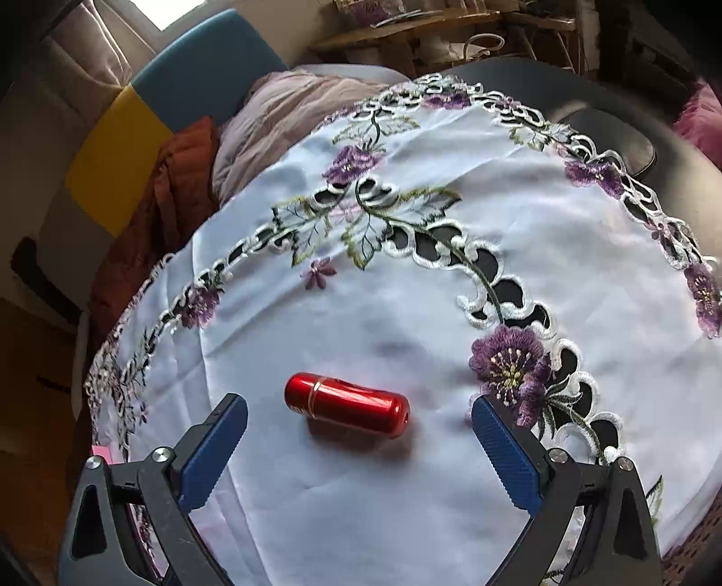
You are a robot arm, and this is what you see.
the depth at the surface at <250, 232>?
Options: 0.266 meters | 0.686 meters | 0.427 meters | 1.102 meters
-> 0.266 meters
What's nearer the camera in this picture, the surface at <226, 516> or the surface at <401, 82>?
Options: the surface at <401, 82> | the surface at <226, 516>
-> the surface at <226, 516>
How far does the camera sit from the surface at <335, 269>?
Options: 0.323 meters | 0.515 meters | 0.203 meters | 0.128 meters
-> 0.203 meters
Where along the depth axis is the surface at <253, 542>, counting from the camera?
Options: 0.301 meters | 0.140 meters
-> 0.140 meters
How far does the surface at <446, 388> lie from the point of view of this shot?
Options: 0.452 meters | 0.142 meters | 0.805 meters | 0.254 meters
-> 0.142 meters
how far the surface at <335, 269> from the surface at <401, 82>
Options: 0.155 meters | 0.250 meters | 0.096 meters | 0.403 meters
-> 0.403 meters
If I'm looking through this camera, how far away is the surface at <383, 387>?
Options: 0.314 meters | 0.157 meters | 0.628 meters
-> 0.157 meters
